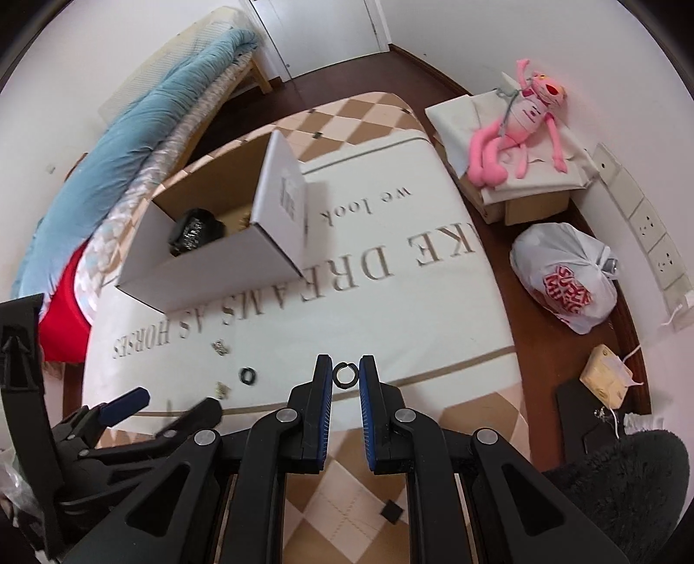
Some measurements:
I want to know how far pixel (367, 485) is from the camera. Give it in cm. 13.4
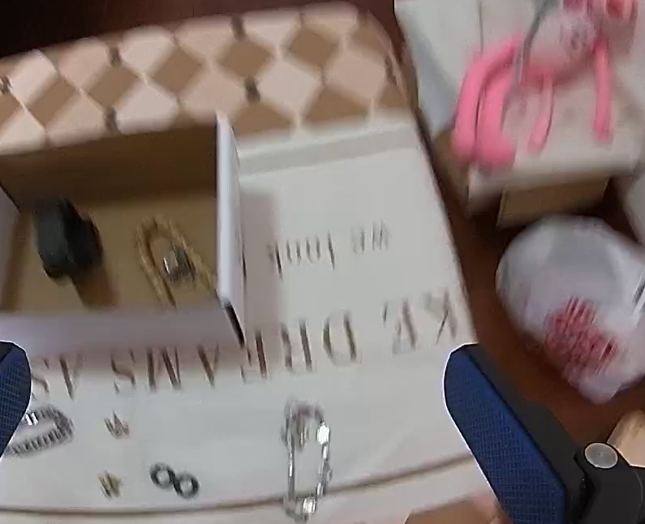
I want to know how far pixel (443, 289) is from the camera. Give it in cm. 31.3
